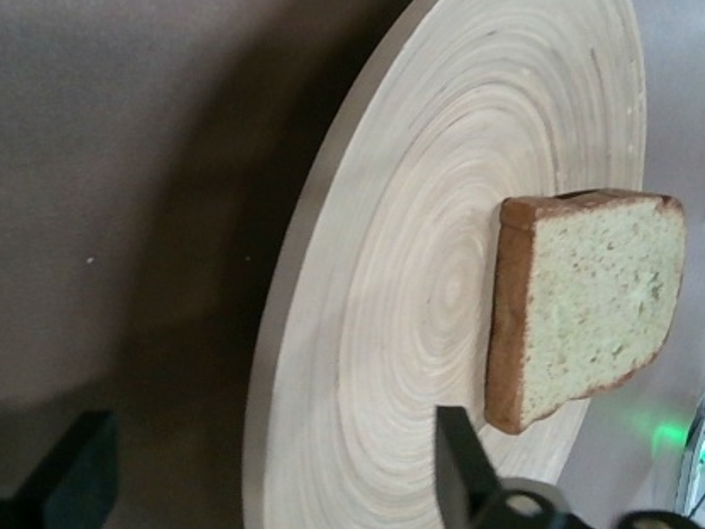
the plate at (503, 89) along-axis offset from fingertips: 118 millimeters
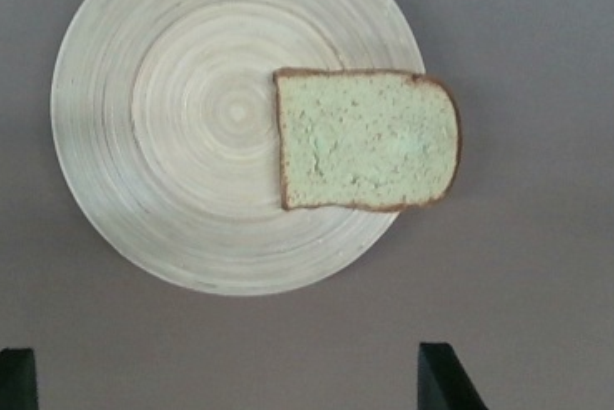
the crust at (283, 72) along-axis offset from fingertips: 365 millimeters
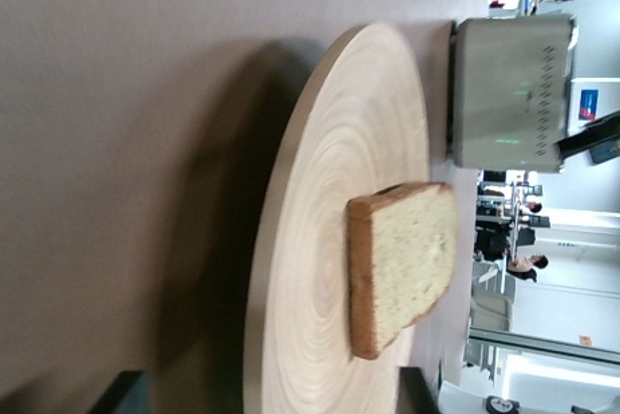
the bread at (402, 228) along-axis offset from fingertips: 195 millimeters
